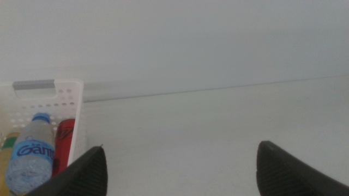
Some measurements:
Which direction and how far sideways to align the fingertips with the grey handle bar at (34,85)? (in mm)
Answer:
265 to the left
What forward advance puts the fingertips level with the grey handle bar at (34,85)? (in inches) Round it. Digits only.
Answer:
14
